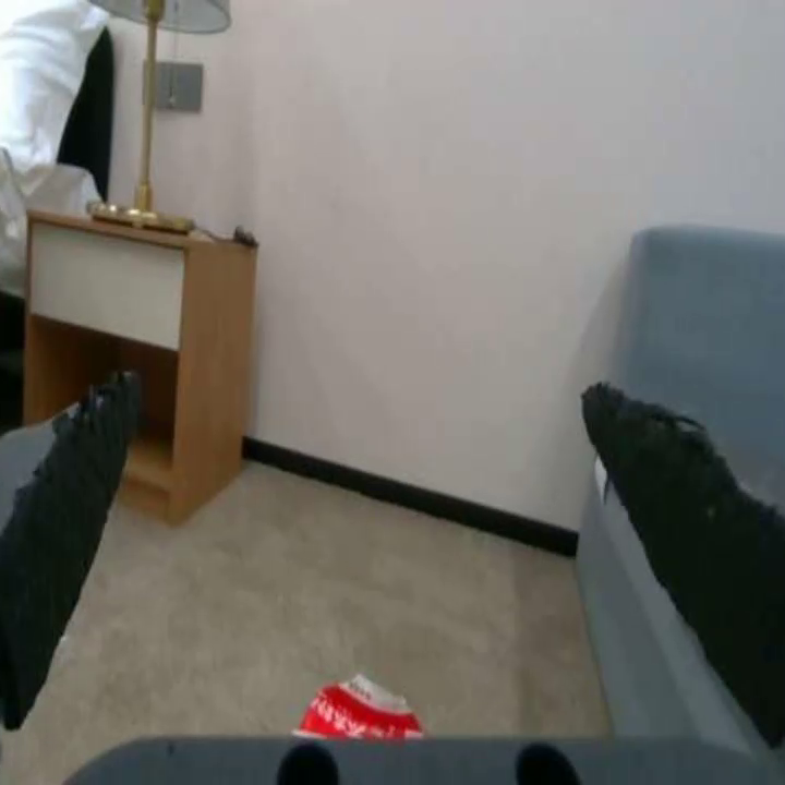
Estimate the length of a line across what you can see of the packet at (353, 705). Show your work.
Actual span ≈ 13.9 cm
Opposite edges: (308, 705), (409, 707)
Apparent span = √((409 − 308)² + (707 − 705)²) = 101 px
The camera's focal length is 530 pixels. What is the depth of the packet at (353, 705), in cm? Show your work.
Distance from the camera = focal length × actual span / apparent span = 530 × 13.9 / 101 = 72.9 cm
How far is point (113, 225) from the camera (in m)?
1.101
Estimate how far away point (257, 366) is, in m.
1.426
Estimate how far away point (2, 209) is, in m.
1.008
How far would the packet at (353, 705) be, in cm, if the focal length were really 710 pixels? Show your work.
Distance from the camera = focal length × actual span / apparent span = 710 × 13.9 / 101 = 97.7 cm
